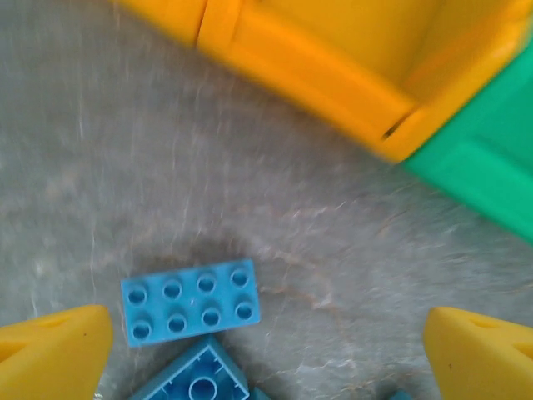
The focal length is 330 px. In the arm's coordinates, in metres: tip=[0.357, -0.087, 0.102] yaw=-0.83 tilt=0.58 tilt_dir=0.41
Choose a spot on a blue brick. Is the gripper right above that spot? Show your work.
Blue brick: pixel (181, 303)
Going straight down, the gripper lands at: (239, 284)
Gap right in the picture ≈ -0.028 m
Gap up in the picture ≈ -0.008 m
Picture right, in the arm's axes = (cos(yaw), sin(yaw)) = (cos(-0.83), sin(-0.83)) = (0.675, -0.738)
Picture up, in the arm's axes = (-sin(yaw), cos(yaw)) = (0.738, 0.675)
Move = gap right * picture right + gap up * picture up = -0.028 * (0.675, -0.738) + (-0.008) * (0.738, 0.675) = (-0.025, 0.015) m
Target = tip + move = (0.357, -0.087) + (-0.025, 0.015) = (0.332, -0.072) m
Distance to move = sqrt((-0.025)^2 + 0.015^2) = 0.029 m
Lined up (within 0.02 m)? 0.029 >= 0.02, so no
